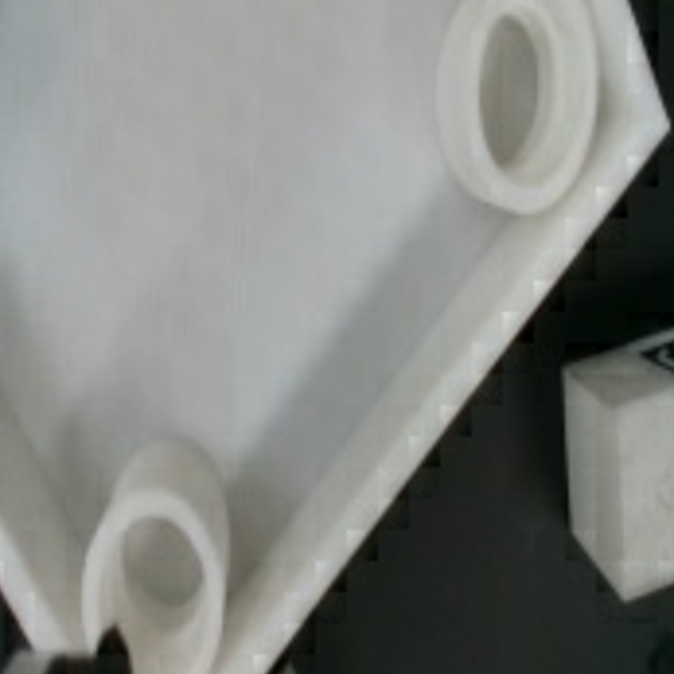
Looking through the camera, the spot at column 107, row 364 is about 16.7 centimeters away.
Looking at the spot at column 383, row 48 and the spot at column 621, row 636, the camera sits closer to the spot at column 383, row 48.
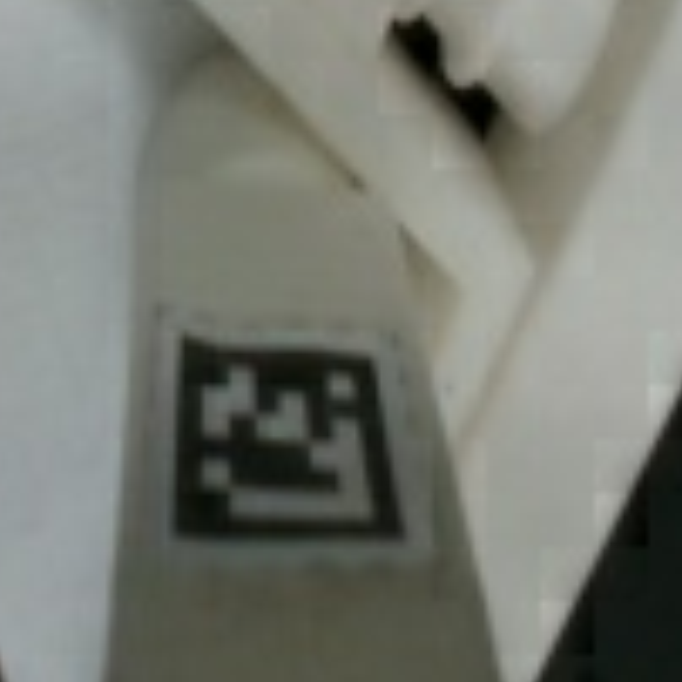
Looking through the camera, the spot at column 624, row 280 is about 13.9 centimeters away.
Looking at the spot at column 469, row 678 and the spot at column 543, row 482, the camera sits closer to the spot at column 469, row 678.
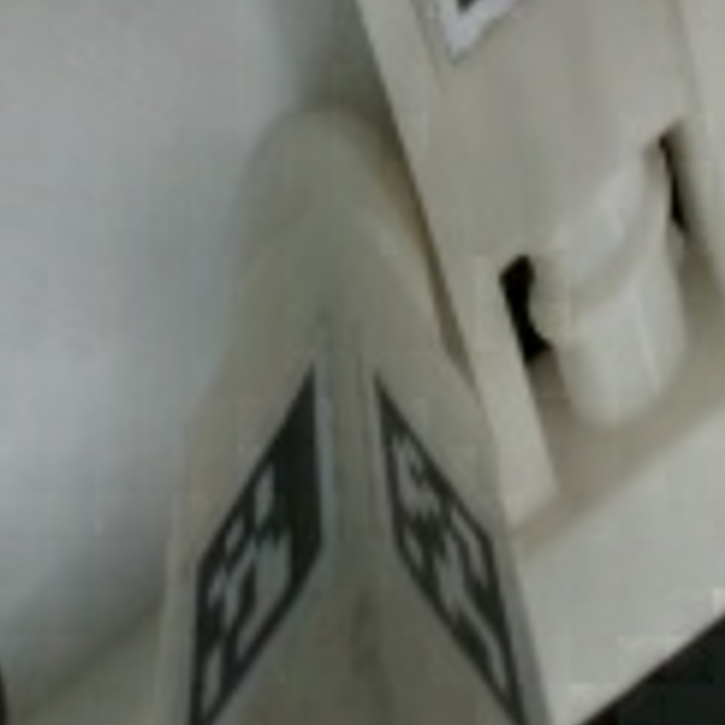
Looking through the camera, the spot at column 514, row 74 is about 12.5 centimeters away.
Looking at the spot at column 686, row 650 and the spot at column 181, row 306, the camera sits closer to the spot at column 181, row 306.
